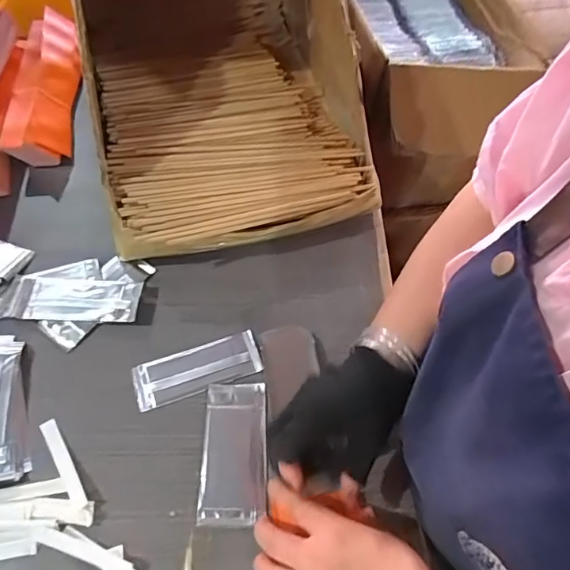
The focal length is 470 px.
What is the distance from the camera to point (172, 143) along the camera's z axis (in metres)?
0.562

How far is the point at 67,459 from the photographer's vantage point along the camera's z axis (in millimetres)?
423

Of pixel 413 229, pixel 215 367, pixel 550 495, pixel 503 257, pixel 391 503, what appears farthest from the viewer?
pixel 413 229

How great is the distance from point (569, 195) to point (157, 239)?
371 millimetres

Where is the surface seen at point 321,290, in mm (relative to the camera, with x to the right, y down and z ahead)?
(40, 7, 528)

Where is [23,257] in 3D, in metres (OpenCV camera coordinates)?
(-0.295, -0.031, 0.531)

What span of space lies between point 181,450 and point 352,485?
0.534ft

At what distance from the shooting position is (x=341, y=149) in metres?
0.583

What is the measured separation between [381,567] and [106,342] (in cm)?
32.7

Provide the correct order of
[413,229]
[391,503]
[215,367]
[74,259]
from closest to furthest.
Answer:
1. [391,503]
2. [215,367]
3. [74,259]
4. [413,229]

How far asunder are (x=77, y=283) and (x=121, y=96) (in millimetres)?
264

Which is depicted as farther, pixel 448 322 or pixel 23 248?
pixel 23 248

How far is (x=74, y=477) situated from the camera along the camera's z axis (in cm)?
41.4

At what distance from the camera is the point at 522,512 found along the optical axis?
235 millimetres

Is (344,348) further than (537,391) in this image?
Yes

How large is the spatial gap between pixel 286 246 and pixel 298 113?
186 millimetres

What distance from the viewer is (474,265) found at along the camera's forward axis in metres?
0.310

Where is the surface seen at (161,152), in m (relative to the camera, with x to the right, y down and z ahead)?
(-0.145, -0.156, 0.554)

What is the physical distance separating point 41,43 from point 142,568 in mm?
684

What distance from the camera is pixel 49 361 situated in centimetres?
47.6

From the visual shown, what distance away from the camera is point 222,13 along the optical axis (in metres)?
0.740

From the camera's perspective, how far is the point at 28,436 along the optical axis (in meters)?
0.431

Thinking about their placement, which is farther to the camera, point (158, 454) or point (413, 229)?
point (413, 229)
